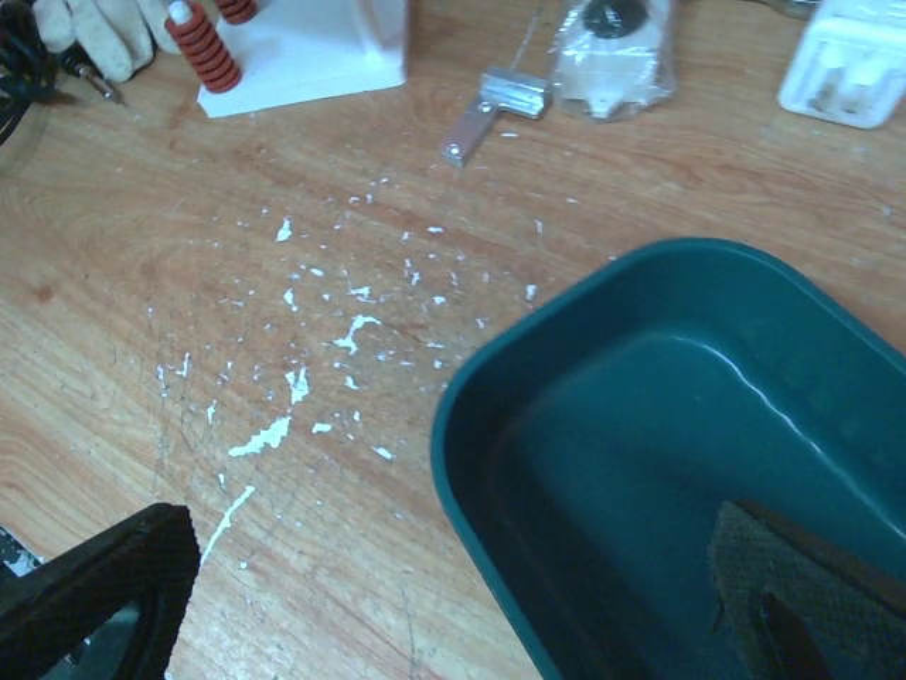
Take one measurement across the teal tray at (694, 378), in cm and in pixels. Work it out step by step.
True size ≈ 16.4 cm
Edge pixels: (489, 584), (887, 344)
Apparent size = √((887 − 489)² + (584 − 344)²) = 465 px
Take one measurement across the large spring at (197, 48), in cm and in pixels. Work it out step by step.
True size ≈ 2.6 cm
Edge pixels: (186, 56), (216, 35)
Apparent size = √((216 − 186)² + (56 − 35)²) = 37 px
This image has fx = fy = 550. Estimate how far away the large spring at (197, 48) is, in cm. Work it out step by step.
Distance = focal length × true size ÷ apparent size = 550 × 2.6 ÷ 37 = 38.6 cm
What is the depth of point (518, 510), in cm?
25.1
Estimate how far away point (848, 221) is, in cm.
28.9
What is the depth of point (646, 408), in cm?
26.1
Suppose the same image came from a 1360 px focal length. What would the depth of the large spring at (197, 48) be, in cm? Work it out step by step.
Distance = focal length × true size ÷ apparent size = 1360 × 2.6 ÷ 37 = 95.6 cm
